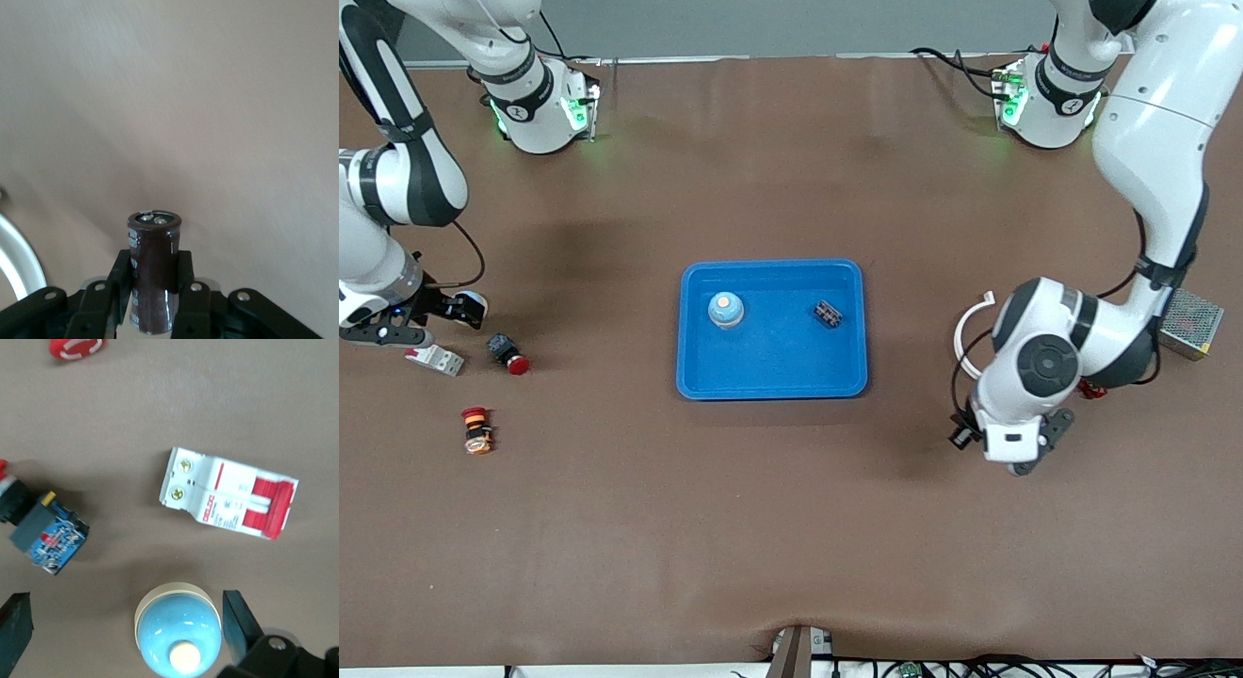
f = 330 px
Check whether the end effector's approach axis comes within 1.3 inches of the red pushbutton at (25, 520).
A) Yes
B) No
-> B) No
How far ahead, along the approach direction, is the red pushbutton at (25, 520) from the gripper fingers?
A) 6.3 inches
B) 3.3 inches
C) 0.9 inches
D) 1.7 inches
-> D) 1.7 inches
